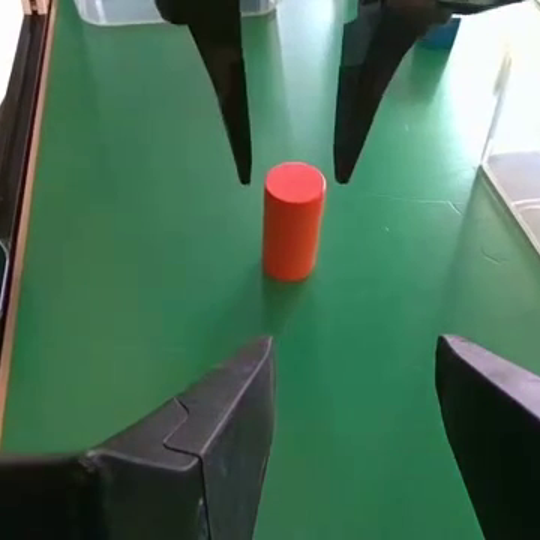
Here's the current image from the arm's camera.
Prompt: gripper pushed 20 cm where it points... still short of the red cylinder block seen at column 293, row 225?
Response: no

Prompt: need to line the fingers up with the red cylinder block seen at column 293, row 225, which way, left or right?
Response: left

